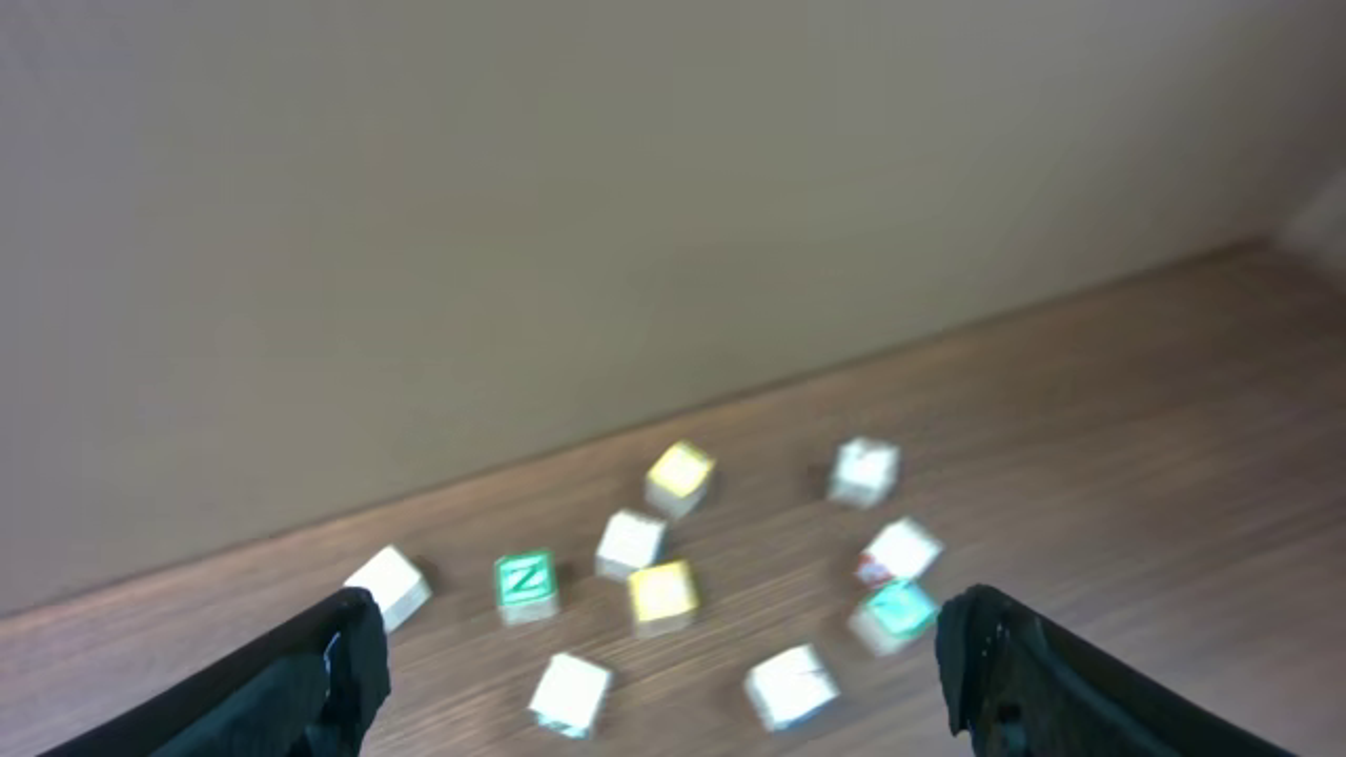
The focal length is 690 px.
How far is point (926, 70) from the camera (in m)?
0.37
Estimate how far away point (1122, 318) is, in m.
0.61
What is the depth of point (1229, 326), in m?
0.61
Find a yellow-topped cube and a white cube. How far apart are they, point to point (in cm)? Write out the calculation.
Yellow-topped cube: pixel (661, 585), depth ~ 39.6 cm
White cube: pixel (390, 577), depth ~ 38.8 cm
Offset in the image plane ~ 15.5 cm
Depth offset = 39.6 - 38.8 = 0.8 cm
Total distance = sqrt(offset in the image plane**2 + depth offset**2) = sqrt(15.5**2 + 0.8**2) = 15.5 cm
